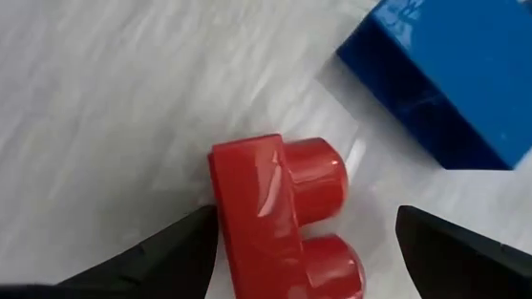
Operator: How far do I shift left or right to line up with the large blue block at (457, 61)? No need to be exact. Write numbers in words.
Robot: four centimetres to the right
Operator: In the wrist cam, what up/down offset separates the end effector's pointing axis from the large blue block at (457, 61)? No need to be exact. Write numbers in words.
Robot: five centimetres up
